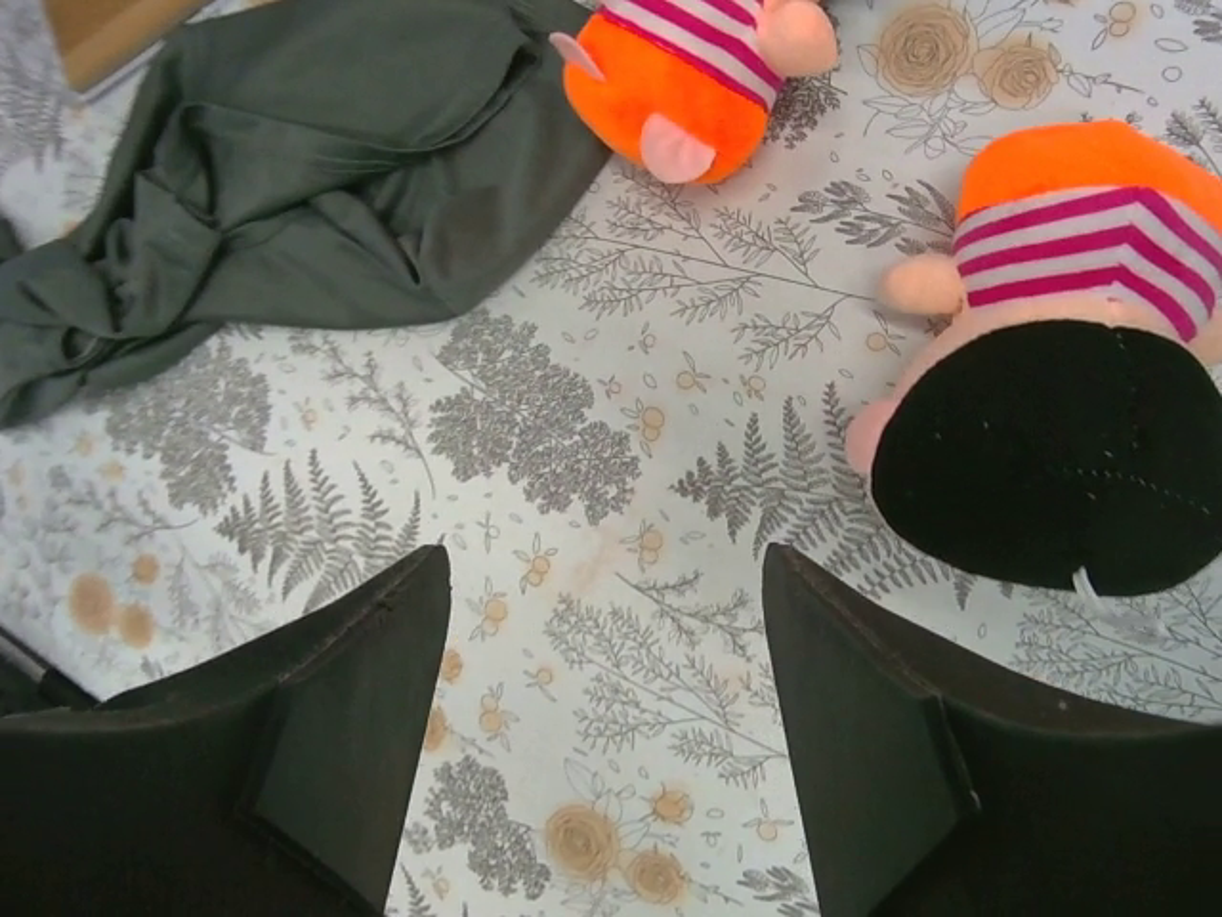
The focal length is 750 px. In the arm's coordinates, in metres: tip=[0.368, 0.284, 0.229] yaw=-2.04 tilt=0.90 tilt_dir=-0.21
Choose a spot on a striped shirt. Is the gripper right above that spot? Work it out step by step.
Striped shirt: at (1121, 243)
Going straight down, the gripper lands at: (753, 503)
Offset right in the image ~ 0.129 m
Offset up in the image ~ 0.091 m
Image right, in the arm's axes = (cos(yaw), sin(yaw)) = (cos(-2.04), sin(-2.04)) = (-0.452, -0.892)
Image up, in the arm's axes = (-sin(yaw), cos(yaw)) = (0.892, -0.452)
Move = offset right * image right + offset up * image up = 0.129 * (-0.452, -0.892) + 0.091 * (0.892, -0.452) = (0.023, -0.156) m
Goal = tip + move = (0.368, 0.284) + (0.023, -0.156) = (0.391, 0.128) m
Length of the move = sqrt(0.023**2 + (-0.156)**2) = 0.158 m
Lined up (within 0.02 m)? 0.158 >= 0.02, so no
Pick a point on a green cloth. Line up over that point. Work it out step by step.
Green cloth: at (354, 163)
Going straight down, the gripper lands at: (753, 503)
Offset right in the image ~ -0.198 m
Offset up in the image ~ 0.171 m
Image right, in the arm's axes = (cos(yaw), sin(yaw)) = (cos(-2.04), sin(-2.04)) = (-0.452, -0.892)
Image up, in the arm's axes = (-sin(yaw), cos(yaw)) = (0.892, -0.452)
Move = offset right * image right + offset up * image up = -0.198 * (-0.452, -0.892) + 0.171 * (0.892, -0.452) = (0.242, 0.099) m
Goal = tip + move = (0.368, 0.284) + (0.242, 0.099) = (0.610, 0.383) m
Length of the move = sqrt(0.242**2 + 0.099**2) = 0.261 m
Lined up already (within 0.02 m)? 0.261 >= 0.02, so no
